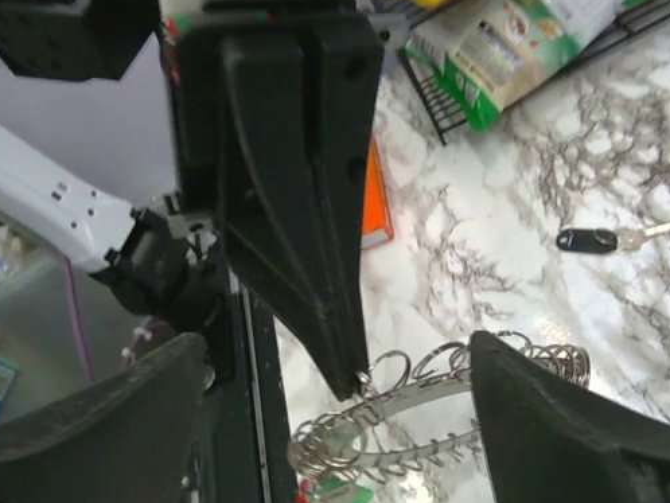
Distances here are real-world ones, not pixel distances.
(1) Tell me the distance between pixel (x=377, y=350) and pixel (x=57, y=495). Roughly is fine.
Solution: ~41 cm.
(2) From the camera, how far is pixel (x=517, y=170)? Roughly is fine.
Solution: ~51 cm.
(3) How far back from the lens is pixel (x=151, y=312)? Roughly is fine.
Solution: ~54 cm.
(4) Does pixel (x=222, y=131) fall at a range of less than 40 cm from the camera?
Solution: Yes.
(5) Which object has the greater depth, pixel (x=57, y=495) or pixel (x=213, y=28)?
Solution: Pixel (x=213, y=28).
(6) dist pixel (x=287, y=58) to pixel (x=517, y=170)? Roughly is fine.
Solution: ~41 cm.
(7) Report the depth value at pixel (x=377, y=350). Roughly is fine.
Solution: ~47 cm.
(8) please estimate depth for pixel (x=287, y=58)
Roughly is fine.
Solution: ~15 cm.
